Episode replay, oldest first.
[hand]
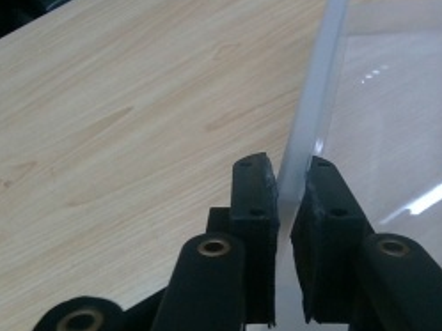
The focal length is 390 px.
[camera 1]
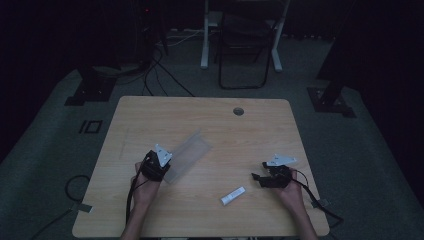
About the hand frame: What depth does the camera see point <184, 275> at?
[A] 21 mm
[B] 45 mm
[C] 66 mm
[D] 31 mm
C
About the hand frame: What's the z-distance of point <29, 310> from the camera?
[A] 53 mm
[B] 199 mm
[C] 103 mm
B
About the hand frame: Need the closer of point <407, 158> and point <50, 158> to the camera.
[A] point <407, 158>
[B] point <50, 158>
A
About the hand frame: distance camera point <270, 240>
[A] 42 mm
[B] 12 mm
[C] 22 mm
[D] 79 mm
D
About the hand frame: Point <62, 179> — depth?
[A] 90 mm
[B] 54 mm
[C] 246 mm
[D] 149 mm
C
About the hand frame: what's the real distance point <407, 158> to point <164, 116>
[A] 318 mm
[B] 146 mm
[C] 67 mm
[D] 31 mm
B
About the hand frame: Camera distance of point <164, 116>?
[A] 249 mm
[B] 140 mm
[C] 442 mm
A
